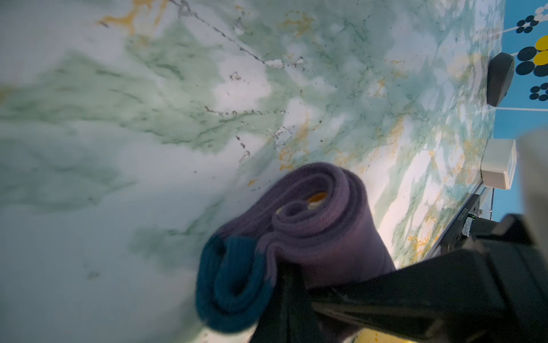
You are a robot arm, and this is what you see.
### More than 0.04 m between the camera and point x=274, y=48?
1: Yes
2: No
1

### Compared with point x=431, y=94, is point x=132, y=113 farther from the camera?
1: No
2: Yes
1

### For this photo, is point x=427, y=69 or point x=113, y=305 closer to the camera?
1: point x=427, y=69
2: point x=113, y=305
2

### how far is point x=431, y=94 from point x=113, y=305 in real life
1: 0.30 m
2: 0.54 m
1

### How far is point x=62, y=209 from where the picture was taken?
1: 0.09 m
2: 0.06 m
2

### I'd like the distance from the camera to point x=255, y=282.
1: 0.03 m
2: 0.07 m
2

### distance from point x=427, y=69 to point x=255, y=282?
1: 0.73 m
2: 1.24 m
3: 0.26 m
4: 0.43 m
3

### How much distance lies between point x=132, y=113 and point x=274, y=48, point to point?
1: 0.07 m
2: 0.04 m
1

